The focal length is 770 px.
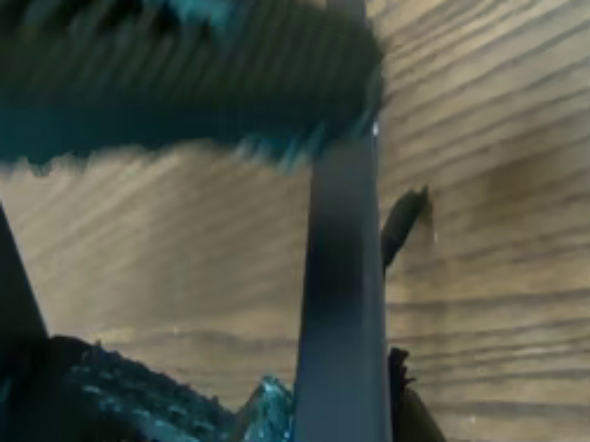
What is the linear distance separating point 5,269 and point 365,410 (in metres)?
0.104

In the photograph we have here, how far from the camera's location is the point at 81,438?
158 mm

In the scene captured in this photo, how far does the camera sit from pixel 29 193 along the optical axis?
1.430 feet

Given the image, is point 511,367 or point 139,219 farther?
point 139,219

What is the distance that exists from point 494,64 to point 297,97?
0.180 meters

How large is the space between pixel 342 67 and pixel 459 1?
0.629 feet

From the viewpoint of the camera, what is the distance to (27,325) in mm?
168

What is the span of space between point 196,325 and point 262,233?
0.052 meters

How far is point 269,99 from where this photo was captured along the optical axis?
72 millimetres

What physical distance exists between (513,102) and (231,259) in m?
0.135

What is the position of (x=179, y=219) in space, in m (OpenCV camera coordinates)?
(-0.050, -0.001, 0.340)

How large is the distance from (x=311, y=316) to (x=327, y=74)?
2.9 cm

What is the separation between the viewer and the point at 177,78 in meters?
0.071

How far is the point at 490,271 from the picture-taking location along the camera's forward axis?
0.757 ft

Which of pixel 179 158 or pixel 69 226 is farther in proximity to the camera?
pixel 69 226

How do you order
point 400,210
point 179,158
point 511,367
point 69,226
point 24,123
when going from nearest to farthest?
point 24,123
point 511,367
point 400,210
point 179,158
point 69,226

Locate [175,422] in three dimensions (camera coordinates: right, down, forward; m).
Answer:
(-0.023, 0.039, 0.158)

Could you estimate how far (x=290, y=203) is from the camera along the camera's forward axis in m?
0.292

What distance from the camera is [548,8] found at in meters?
0.225

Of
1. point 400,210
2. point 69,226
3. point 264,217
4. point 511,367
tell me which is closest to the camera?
point 511,367

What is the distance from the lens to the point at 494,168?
0.763ft

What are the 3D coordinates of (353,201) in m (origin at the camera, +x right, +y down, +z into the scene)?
(0.008, -0.003, 0.101)
